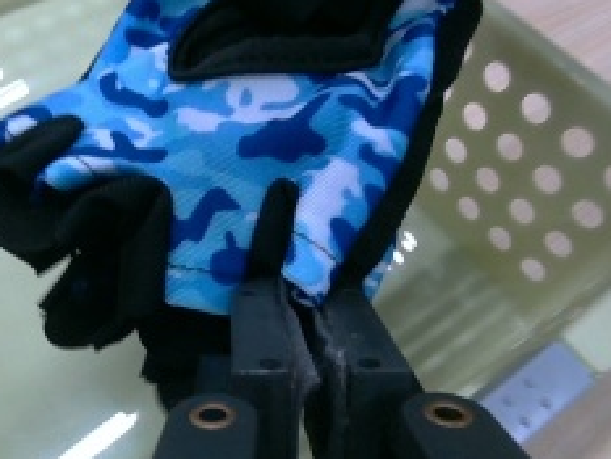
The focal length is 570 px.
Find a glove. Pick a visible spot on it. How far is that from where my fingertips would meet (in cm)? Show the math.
Where the fingertips would meet: pixel (297, 321), depth ≈ 11.4 cm
Glove: pixel (226, 108), depth ≈ 11.1 cm
Ahead = object depth - fingertip depth = 11.1 - 11.4 = -0.3 cm
Right of the fingertips ≈ -1.4 cm
Down from the fingertips ≈ -4.2 cm
Distance = sqrt(ahead^2 + right^2 + down^2) = sqrt((-0.3)^2 + (-1.4)^2 + (-4.2)^2) = 4.4 cm
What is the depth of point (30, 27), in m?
0.27
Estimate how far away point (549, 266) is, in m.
0.19
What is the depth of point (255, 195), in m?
0.09
